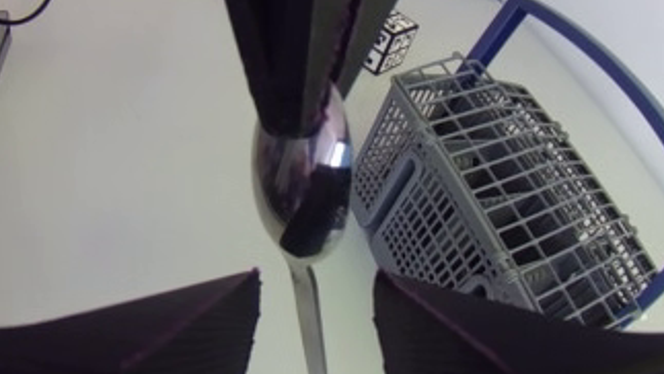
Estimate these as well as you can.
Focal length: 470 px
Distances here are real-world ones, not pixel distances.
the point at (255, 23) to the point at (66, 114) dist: 35.1 cm.
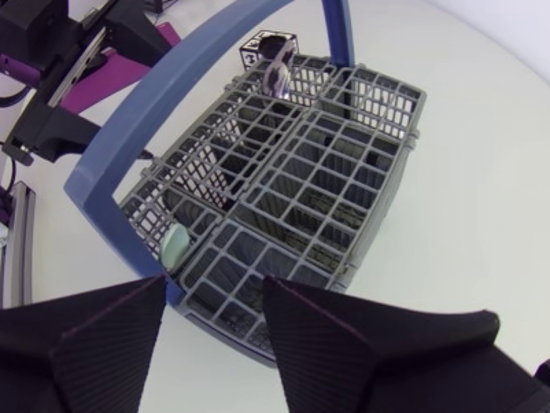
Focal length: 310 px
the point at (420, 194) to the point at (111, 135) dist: 29.5 cm.
